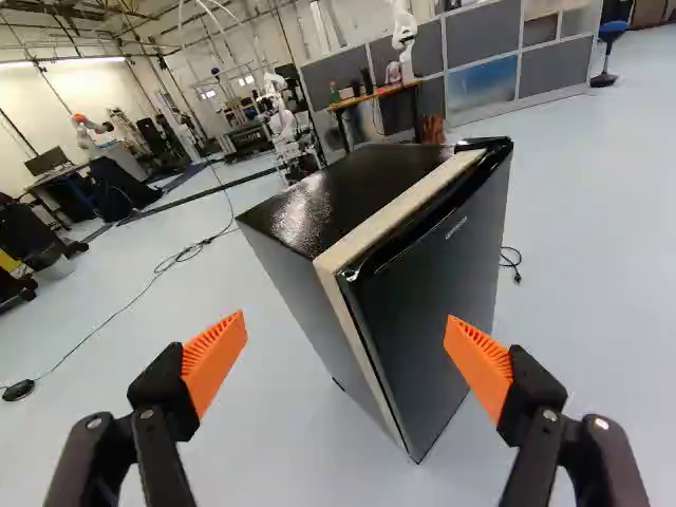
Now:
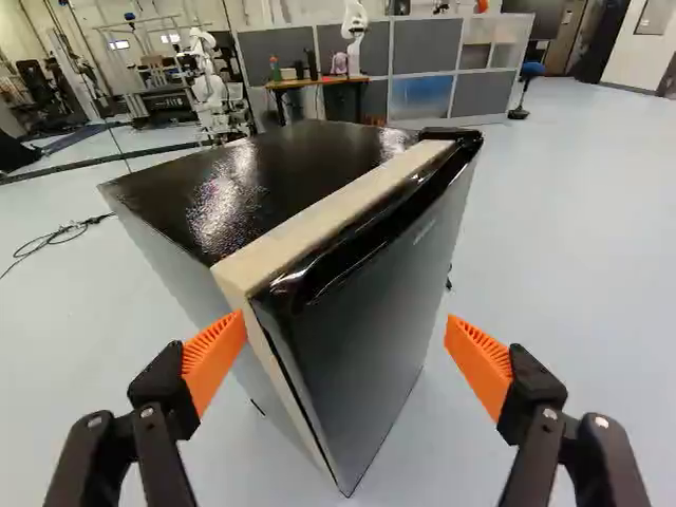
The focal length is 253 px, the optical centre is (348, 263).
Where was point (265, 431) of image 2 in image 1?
[345, 403]
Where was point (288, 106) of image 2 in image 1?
[348, 122]
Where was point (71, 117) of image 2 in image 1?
[179, 160]
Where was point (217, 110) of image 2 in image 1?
[289, 139]
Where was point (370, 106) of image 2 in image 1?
[426, 105]
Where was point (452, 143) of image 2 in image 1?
[483, 151]
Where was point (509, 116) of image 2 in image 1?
[592, 85]
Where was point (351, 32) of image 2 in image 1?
[401, 42]
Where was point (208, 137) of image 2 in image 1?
[283, 162]
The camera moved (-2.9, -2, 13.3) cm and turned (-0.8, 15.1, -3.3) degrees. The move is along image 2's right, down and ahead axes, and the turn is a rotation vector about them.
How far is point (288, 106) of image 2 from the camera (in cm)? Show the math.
Same point in image 1: (348, 122)
Lens distortion: small
Corrected for the turn = (348, 122) rotated by (0.8, -15.1, 3.3) degrees = (288, 111)
Parallax in y = 111 - 106 = 5 px, too small to triangulate
Depth: about 311.4 cm
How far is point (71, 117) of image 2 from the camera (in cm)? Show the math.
Same point in image 1: (179, 160)
Lens distortion: too large to triangulate
Depth: about 497.5 cm
